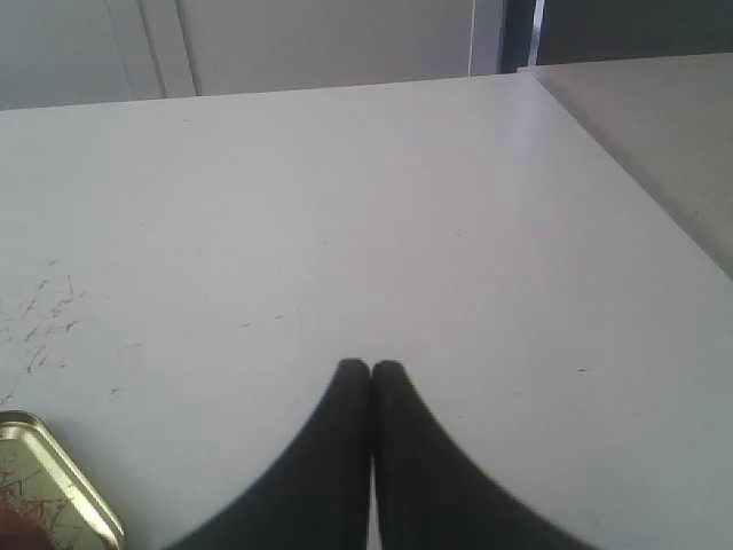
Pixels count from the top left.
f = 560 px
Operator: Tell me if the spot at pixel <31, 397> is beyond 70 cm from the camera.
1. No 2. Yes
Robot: 1
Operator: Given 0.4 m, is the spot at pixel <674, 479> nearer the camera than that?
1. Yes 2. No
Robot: 1
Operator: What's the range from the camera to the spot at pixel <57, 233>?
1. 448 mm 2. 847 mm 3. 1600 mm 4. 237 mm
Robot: 1
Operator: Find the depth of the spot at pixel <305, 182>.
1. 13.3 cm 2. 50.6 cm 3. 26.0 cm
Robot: 2
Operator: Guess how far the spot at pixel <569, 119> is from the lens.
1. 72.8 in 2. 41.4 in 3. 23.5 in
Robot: 3
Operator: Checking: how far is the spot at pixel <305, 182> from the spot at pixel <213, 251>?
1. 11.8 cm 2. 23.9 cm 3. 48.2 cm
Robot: 1
